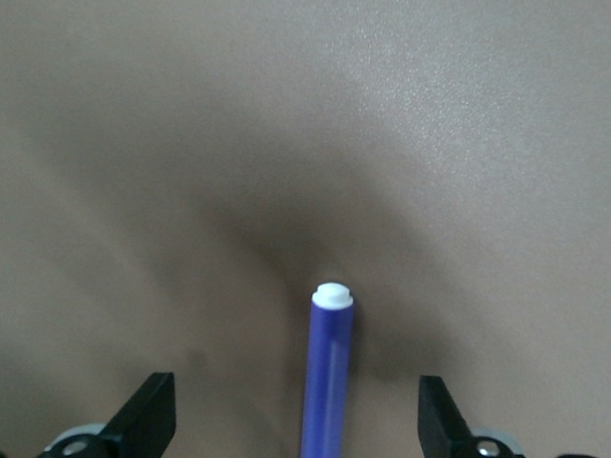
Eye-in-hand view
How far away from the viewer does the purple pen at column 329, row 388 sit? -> 164 mm.
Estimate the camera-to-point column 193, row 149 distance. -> 164 mm.
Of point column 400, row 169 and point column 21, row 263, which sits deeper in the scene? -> Point column 21, row 263.
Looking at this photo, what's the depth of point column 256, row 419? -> 185 mm.
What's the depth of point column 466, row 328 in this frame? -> 167 mm.
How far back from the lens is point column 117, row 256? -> 176 mm.
